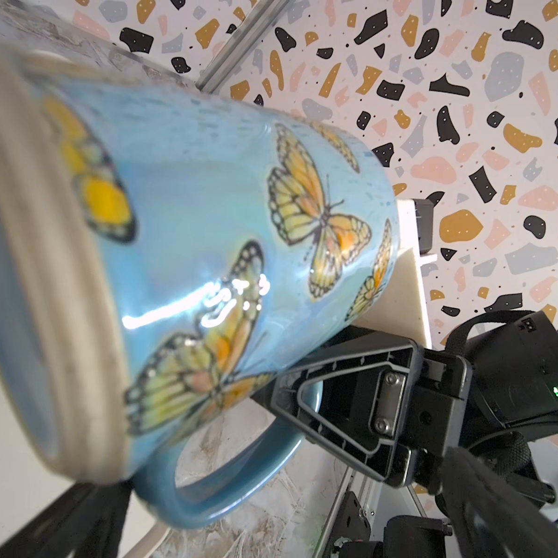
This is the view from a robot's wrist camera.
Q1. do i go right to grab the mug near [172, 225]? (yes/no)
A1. no

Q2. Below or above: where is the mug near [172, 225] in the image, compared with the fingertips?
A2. above

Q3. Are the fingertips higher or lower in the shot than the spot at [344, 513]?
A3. higher

